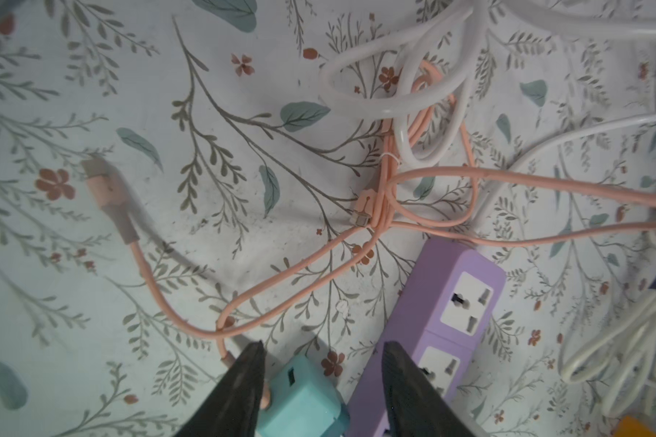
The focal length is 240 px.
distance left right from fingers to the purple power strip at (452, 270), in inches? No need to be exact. 3 inches to the right
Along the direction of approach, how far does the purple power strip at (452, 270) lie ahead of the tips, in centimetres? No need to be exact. around 5 centimetres
